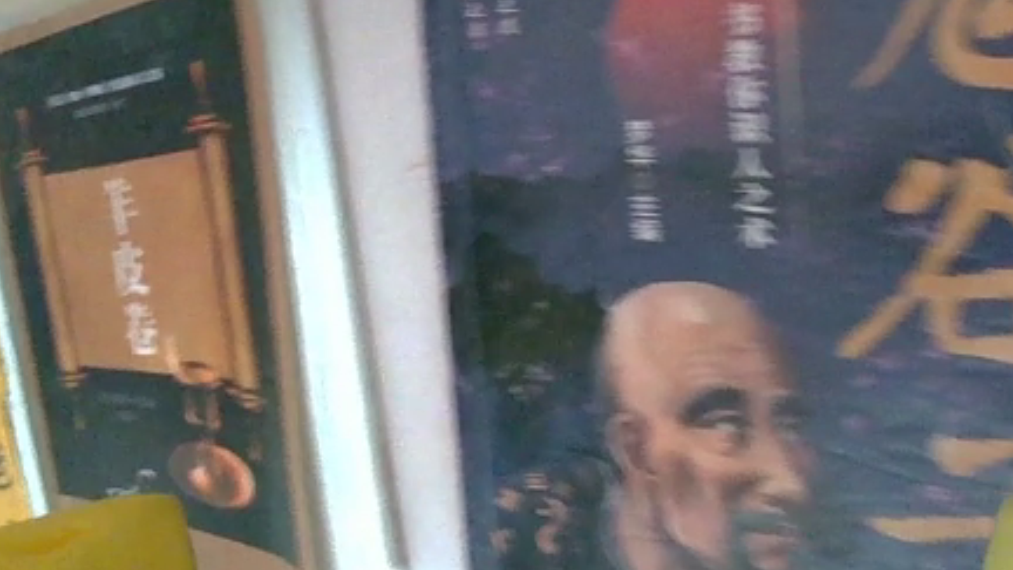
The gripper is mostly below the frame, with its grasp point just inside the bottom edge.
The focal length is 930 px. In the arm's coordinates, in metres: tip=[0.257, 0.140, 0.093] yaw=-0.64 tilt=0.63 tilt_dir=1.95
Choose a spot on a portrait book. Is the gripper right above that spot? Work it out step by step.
Portrait book: pixel (864, 235)
Spot straight below the gripper: (801, 370)
Error right in the picture ≈ 0.009 m
Error up in the picture ≈ 0.023 m
Picture right, in the arm's axes = (cos(yaw), sin(yaw)) = (cos(-0.64), sin(-0.64)) = (0.802, -0.597)
Picture up, in the arm's axes = (-sin(yaw), cos(yaw)) = (0.597, 0.802)
Move = error right * picture right + error up * picture up = 0.009 * (0.802, -0.597) + 0.023 * (0.597, 0.802) = (0.021, 0.013) m
New position = tip + move = (0.257, 0.140) + (0.021, 0.013) = (0.278, 0.153) m
Length of the move = sqrt(0.021^2 + 0.013^2) = 0.025 m
Lined up (within 0.02 m)? 0.025 >= 0.02, so no
